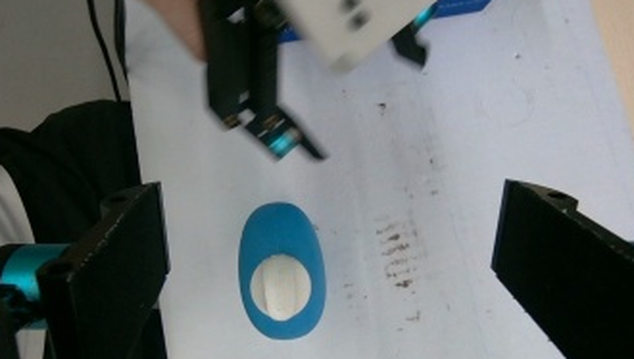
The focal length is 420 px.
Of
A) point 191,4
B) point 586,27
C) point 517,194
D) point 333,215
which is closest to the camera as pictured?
point 517,194

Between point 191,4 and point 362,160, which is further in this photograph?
point 362,160

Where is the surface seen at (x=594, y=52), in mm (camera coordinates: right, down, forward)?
(294, -135, 463)

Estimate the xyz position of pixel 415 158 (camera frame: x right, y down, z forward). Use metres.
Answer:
(0.100, -0.022, 0.433)

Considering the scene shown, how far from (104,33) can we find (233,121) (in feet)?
3.699

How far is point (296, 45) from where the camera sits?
17.44 inches

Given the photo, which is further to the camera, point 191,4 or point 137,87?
point 137,87

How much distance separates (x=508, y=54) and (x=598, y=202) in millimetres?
176

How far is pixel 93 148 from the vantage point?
0.433 meters

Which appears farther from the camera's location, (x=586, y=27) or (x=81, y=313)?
(x=586, y=27)

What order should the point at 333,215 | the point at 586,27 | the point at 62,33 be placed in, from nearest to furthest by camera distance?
the point at 333,215
the point at 586,27
the point at 62,33

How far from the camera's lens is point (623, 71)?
1.551 ft

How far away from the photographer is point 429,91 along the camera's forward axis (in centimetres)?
44.5

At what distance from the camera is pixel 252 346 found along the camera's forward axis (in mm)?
397

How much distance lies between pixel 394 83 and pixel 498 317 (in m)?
0.254

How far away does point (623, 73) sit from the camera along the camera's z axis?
1.549ft

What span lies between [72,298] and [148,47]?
43.1 centimetres

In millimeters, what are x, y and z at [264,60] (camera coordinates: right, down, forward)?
(-24, -54, 188)

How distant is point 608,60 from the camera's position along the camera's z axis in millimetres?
464

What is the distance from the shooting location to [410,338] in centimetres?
40.8

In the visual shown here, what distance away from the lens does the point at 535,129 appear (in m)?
0.446

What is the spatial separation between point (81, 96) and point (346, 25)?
3.818 ft
